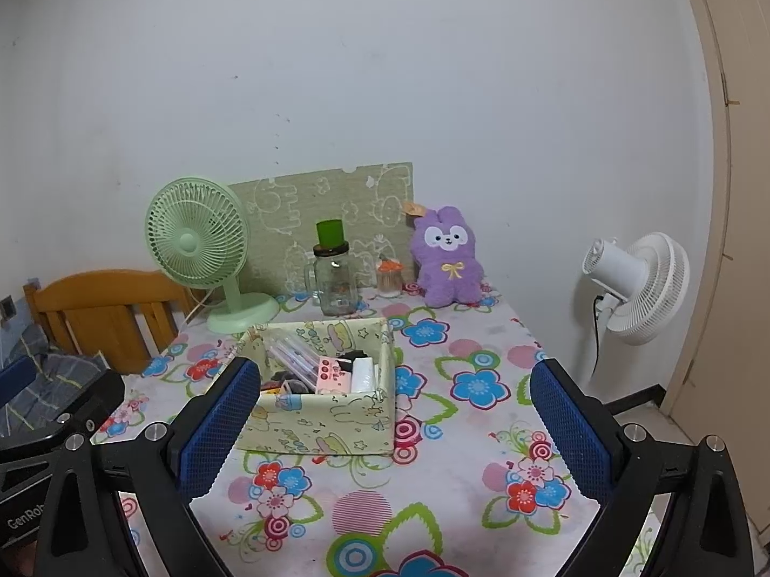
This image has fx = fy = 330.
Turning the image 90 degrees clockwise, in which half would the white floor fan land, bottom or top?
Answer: bottom
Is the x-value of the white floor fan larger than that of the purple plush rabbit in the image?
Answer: yes
